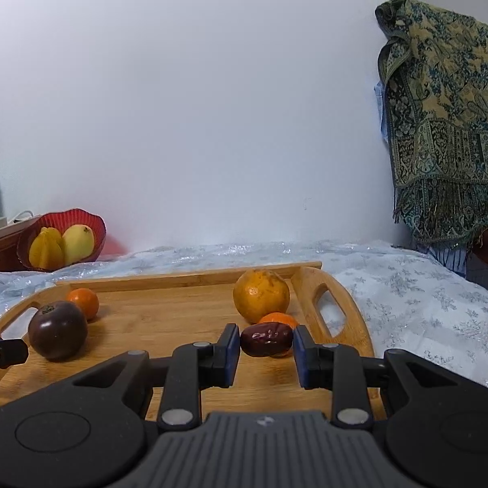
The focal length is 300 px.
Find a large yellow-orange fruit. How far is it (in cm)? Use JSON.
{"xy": [260, 292], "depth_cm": 26.0}
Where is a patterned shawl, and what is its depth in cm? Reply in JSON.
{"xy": [466, 125], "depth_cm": 56.8}
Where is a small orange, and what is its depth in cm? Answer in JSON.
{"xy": [84, 298], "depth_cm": 28.3}
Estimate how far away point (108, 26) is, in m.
0.530
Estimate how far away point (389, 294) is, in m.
0.342
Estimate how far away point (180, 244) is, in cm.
71.1
